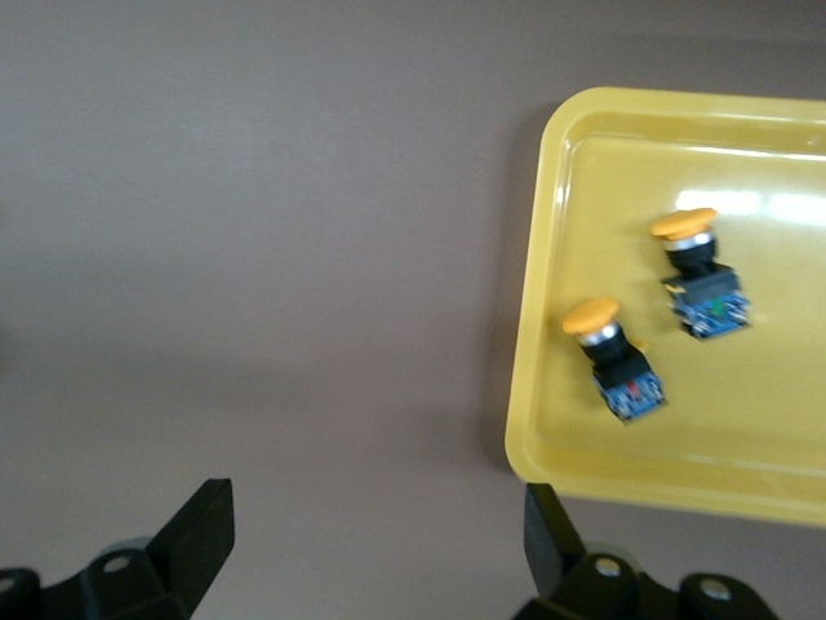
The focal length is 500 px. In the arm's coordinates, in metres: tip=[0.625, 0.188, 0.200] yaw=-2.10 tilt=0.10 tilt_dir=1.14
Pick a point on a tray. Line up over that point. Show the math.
Tray: at (541, 297)
Where the gripper would land: (425, 360)
Gap right in the image ~ 0.075 m
Gap up in the image ~ 0.048 m
Image right, in the arm's axes = (cos(yaw), sin(yaw)) = (cos(-2.10), sin(-2.10)) = (-0.505, -0.863)
Image up, in the arm's axes = (-sin(yaw), cos(yaw)) = (0.863, -0.505)
Move = gap right * image right + gap up * image up = 0.075 * (-0.505, -0.863) + 0.048 * (0.863, -0.505) = (0.004, -0.089) m
Goal = tip + move = (0.625, 0.188) + (0.004, -0.089) = (0.629, 0.099) m
Length of the move = sqrt(0.004**2 + (-0.089)**2) = 0.089 m
Lined up to begin with (within 0.02 m)? 0.089 >= 0.02, so no
